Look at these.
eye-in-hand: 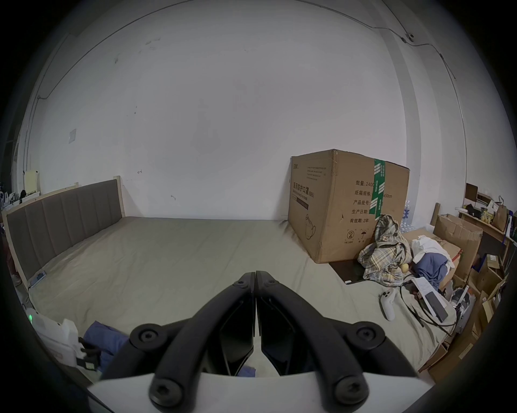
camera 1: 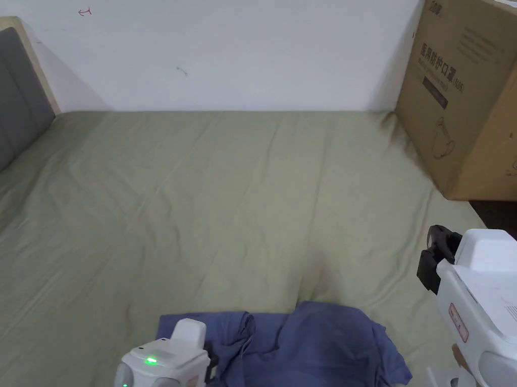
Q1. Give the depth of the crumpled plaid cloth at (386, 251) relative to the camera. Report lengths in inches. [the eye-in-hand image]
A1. The camera is separated from the crumpled plaid cloth at (386, 251) by 18.5 inches.

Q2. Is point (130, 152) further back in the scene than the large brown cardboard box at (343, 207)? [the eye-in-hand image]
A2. Yes.

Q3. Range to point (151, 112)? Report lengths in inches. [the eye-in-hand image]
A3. The range from the camera to point (151, 112) is 35.9 inches.

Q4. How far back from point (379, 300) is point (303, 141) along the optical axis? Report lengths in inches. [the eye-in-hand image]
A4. Taking point (379, 300) as the reference, point (303, 141) is farther away by 26.5 inches.

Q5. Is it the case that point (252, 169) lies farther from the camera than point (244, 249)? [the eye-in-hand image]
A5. Yes.

